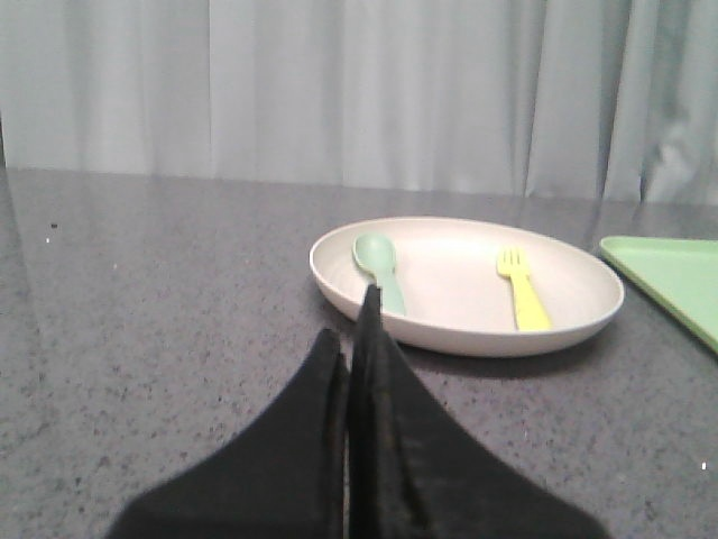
The surface at x=182, y=450 or the grey-green spoon at x=380, y=268: which one is nearer the camera?
the surface at x=182, y=450
Estimate the distance between the camera and the pale-yellow fork at x=524, y=290. I need it in cm. A rough figure will do. Spell it out.
forty-one centimetres
Who's closer to the camera, the surface at x=670, y=151 or the surface at x=294, y=453?
the surface at x=294, y=453
Estimate depth: the surface at x=456, y=233. I need it in cm. A rough figure will do. Spell it out.
fifty-one centimetres
camera to the surface at x=81, y=398 distance pls
I need it in cm. A rough figure will do. Spell it out.
twenty-eight centimetres
I want to know how far the surface at x=528, y=136 is from the camera. I need it in cm. A rough figure will do. Spell it out.
seventy-four centimetres
Distance of the surface at x=189, y=99 from the lens? I need it in cm. A rough figure will do. Spell it out.
seventy-three centimetres
